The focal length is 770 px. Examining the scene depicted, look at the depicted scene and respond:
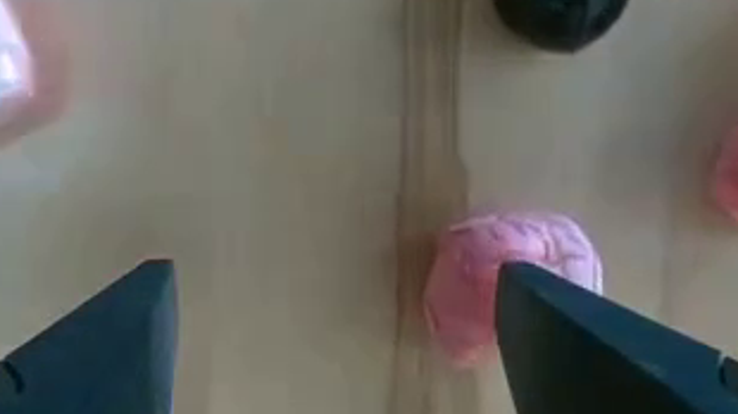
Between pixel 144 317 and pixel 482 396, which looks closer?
pixel 144 317

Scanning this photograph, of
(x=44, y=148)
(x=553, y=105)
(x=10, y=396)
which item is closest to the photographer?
(x=10, y=396)

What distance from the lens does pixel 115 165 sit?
0.135 m

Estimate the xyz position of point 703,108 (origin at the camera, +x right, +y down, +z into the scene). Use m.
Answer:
(0.065, -0.020, 0.160)

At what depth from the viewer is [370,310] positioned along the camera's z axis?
149 mm

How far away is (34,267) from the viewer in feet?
0.439

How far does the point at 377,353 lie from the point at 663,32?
8.4 cm

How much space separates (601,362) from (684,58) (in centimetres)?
9.4

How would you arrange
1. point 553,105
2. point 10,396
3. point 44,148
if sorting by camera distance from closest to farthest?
point 10,396
point 44,148
point 553,105

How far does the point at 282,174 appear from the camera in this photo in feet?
0.466

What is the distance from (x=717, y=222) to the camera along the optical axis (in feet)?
0.535

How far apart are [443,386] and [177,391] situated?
5.1 cm

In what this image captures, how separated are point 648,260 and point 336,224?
0.063m

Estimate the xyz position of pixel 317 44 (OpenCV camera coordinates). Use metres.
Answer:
(-0.010, -0.030, 0.141)

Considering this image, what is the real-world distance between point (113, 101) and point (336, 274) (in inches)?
2.04

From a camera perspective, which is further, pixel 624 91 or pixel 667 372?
pixel 624 91

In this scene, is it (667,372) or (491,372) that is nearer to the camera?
(667,372)

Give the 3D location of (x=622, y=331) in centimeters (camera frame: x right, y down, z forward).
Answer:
(2.6, 1.3, 8.6)

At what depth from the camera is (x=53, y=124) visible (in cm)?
13.2

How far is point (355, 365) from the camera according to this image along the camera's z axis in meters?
0.149

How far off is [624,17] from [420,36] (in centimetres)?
4.1

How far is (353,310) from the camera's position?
0.148 m

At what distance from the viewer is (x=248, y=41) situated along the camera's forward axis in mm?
138
